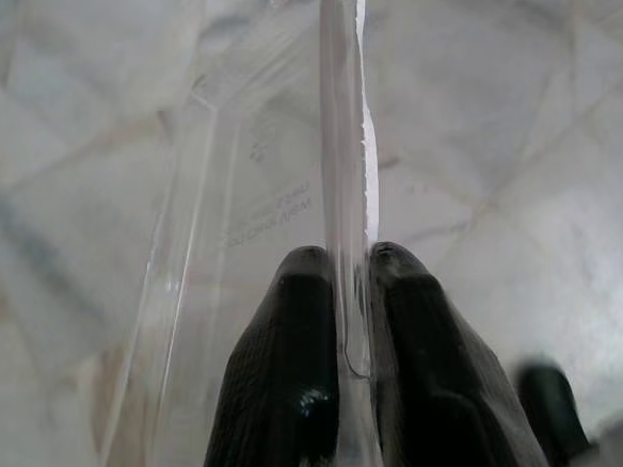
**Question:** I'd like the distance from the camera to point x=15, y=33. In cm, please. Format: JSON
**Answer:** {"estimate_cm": 83.9}

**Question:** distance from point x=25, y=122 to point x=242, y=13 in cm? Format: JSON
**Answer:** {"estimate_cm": 46.6}

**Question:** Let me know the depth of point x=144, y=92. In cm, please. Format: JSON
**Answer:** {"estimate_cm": 80.8}

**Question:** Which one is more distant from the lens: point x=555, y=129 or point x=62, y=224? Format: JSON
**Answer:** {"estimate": "point x=62, y=224"}

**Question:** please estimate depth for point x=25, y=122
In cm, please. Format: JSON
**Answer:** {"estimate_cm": 82.0}

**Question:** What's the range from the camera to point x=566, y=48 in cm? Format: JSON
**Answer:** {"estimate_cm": 74.7}

